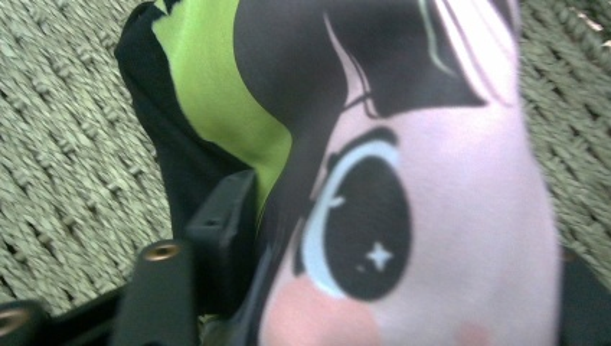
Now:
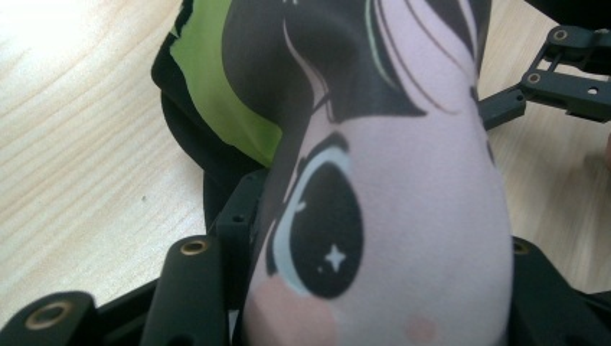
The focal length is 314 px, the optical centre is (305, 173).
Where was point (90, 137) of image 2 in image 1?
out of view
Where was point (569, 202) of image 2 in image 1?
out of view
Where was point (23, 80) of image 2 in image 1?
out of view
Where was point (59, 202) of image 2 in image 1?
out of view
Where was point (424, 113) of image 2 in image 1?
moved
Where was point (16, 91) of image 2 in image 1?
out of view
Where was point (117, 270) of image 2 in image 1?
out of view
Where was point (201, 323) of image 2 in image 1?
on the gripper
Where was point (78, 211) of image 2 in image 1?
out of view
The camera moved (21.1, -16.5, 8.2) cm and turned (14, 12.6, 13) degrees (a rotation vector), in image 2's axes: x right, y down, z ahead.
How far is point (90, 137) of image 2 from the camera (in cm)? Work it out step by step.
In image 1: out of view, so can't triangulate
Estimated depth ≈ 14.5 cm
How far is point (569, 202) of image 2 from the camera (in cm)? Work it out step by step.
In image 1: out of view, so can't triangulate
Estimated depth ≈ 18.9 cm
